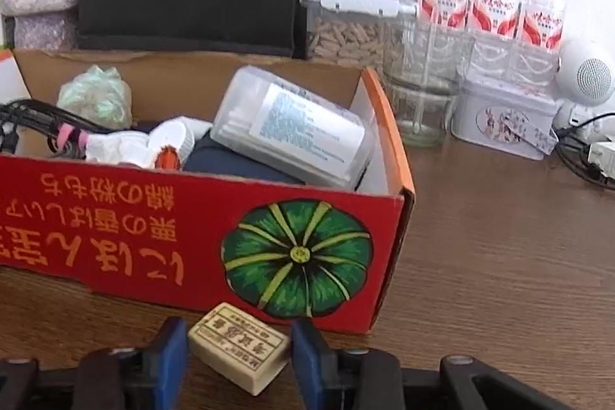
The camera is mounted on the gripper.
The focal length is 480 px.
Q: Select down or up: on screen, which way is the small cream block at (240, 346) from the red cardboard box at (183, 240)?
(A) up (B) down
A: (B) down
Q: Which horizontal direction should the red cardboard box at (183, 240) be moved so that it is in the centre of the image, not off to one side?
(A) right (B) left
A: (A) right
